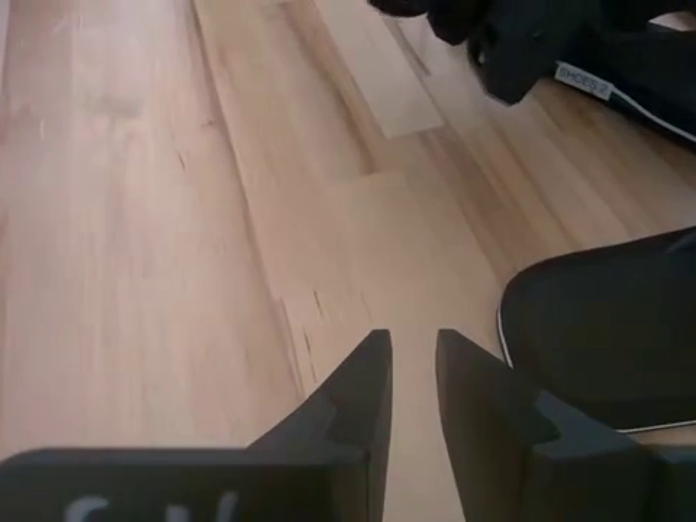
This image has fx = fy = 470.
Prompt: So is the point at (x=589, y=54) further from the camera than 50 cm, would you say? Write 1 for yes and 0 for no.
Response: 0

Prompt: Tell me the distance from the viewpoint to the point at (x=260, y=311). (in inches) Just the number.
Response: 9.2

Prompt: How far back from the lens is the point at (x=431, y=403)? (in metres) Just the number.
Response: 0.205

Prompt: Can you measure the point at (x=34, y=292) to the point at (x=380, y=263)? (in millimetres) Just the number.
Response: 174

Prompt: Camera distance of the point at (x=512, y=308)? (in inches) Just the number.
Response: 8.6

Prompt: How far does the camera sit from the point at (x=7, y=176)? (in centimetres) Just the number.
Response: 28.9

